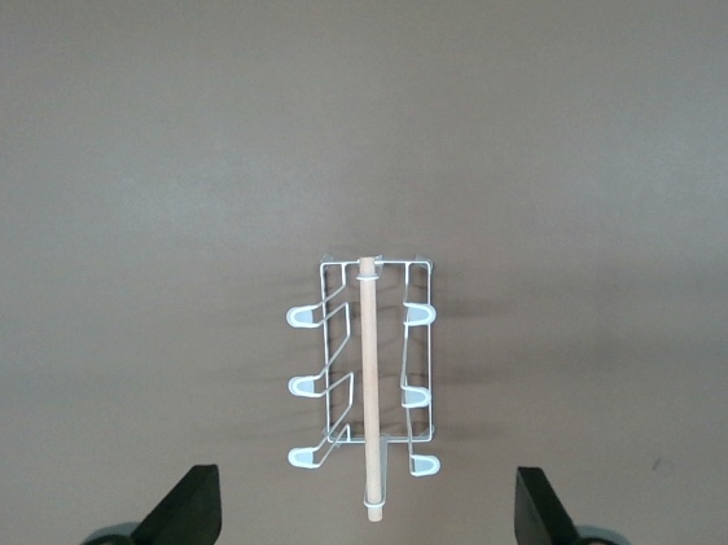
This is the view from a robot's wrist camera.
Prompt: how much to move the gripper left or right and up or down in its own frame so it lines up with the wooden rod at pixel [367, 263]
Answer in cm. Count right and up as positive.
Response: (-1.8, 7.6)

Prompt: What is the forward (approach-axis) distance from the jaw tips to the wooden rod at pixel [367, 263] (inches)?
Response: 11.0

